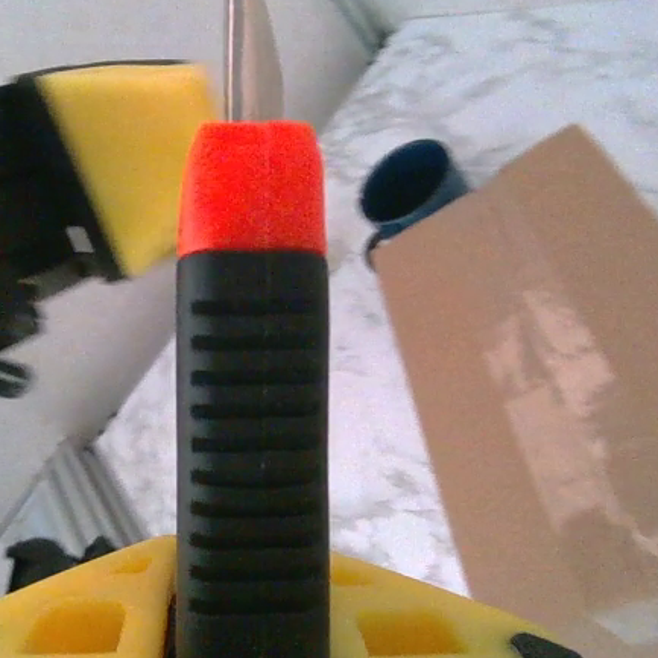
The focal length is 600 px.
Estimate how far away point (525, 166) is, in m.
0.328
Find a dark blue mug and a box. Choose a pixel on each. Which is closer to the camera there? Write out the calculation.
Dark blue mug: at (417, 180), depth ≈ 56.0 cm
Box: at (563, 335), depth ≈ 26.7 cm
Comparison: 26.7 < 56.0
Closer: box
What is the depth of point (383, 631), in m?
0.065
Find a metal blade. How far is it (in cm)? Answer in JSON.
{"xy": [254, 79], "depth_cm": 5.5}
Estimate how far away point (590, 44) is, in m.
0.561
